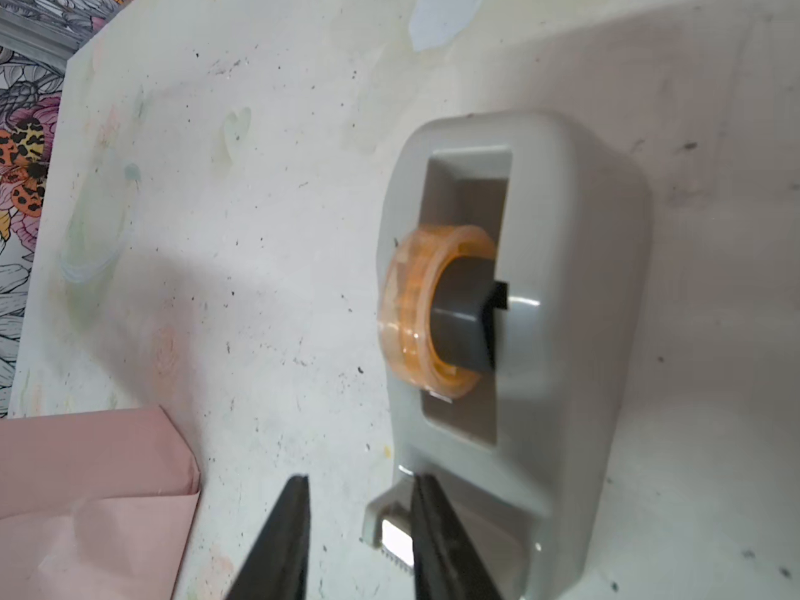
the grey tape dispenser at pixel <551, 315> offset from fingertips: 41 millimetres to the right; 38 millimetres up; 10 millimetres forward.
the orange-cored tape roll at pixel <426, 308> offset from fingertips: 16 millimetres to the right; 35 millimetres up; 18 millimetres forward.
